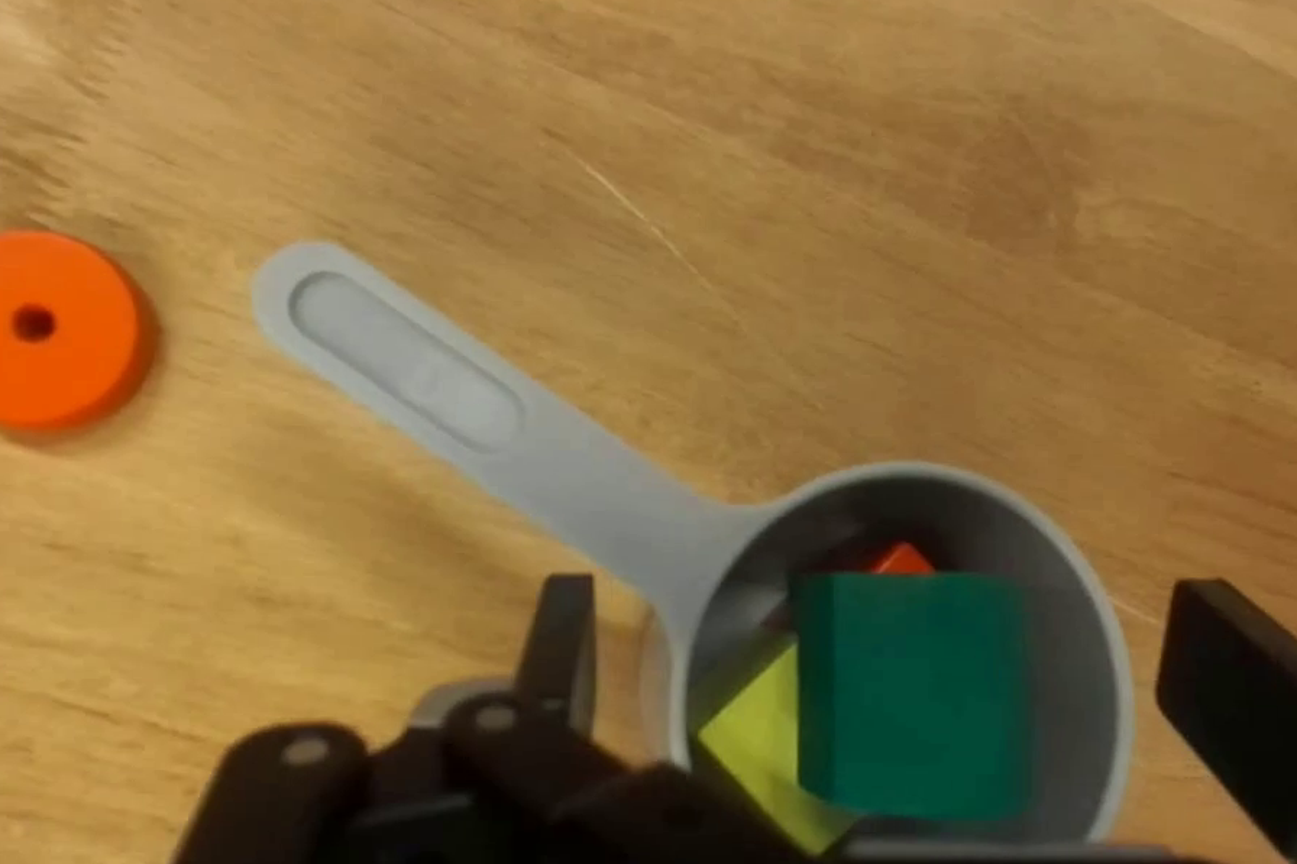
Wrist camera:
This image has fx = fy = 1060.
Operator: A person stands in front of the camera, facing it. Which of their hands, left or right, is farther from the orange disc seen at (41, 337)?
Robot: left
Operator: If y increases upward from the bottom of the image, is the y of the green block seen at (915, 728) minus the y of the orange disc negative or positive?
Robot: negative
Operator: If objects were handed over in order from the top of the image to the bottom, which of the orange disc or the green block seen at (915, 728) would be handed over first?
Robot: the orange disc
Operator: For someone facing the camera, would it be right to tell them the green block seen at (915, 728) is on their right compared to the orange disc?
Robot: no
